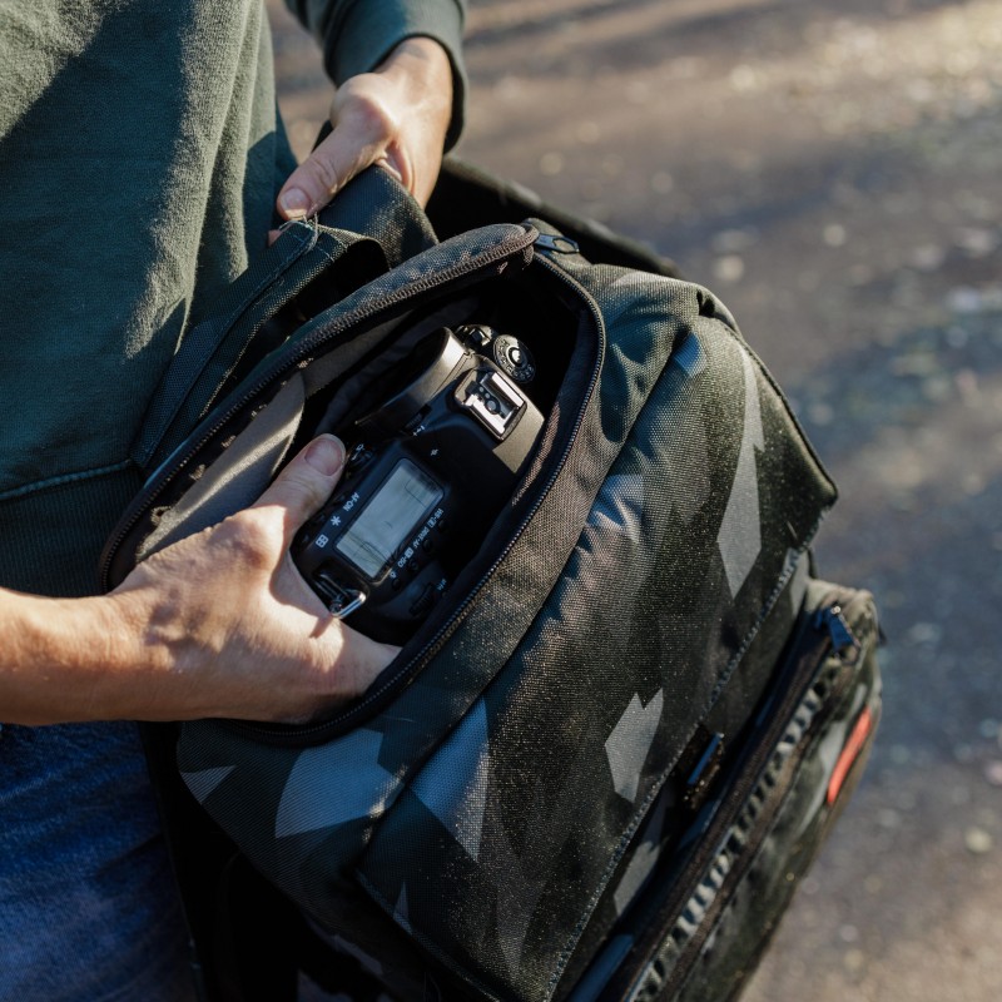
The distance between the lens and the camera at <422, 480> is 704 mm.
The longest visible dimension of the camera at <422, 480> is 135 mm.
